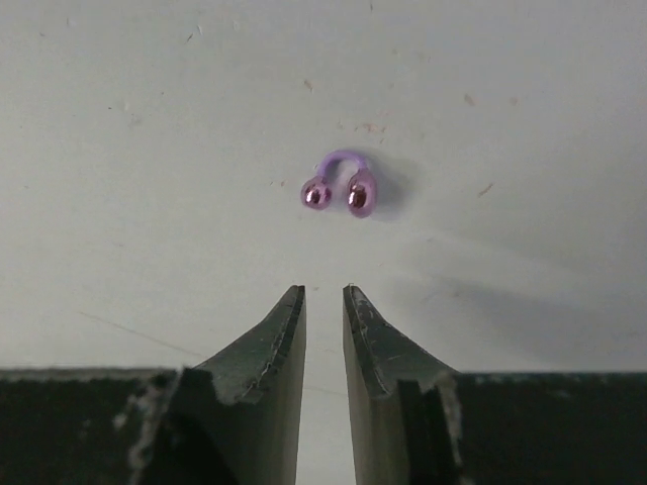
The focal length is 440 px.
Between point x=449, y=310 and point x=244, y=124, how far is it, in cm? Around 12.3cm
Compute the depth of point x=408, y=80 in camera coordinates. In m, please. Around 0.166m
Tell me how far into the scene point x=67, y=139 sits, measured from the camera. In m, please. Around 0.174m
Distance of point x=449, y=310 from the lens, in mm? Around 202mm
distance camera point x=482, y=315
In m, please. Around 0.203m
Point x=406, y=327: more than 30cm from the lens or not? Nope
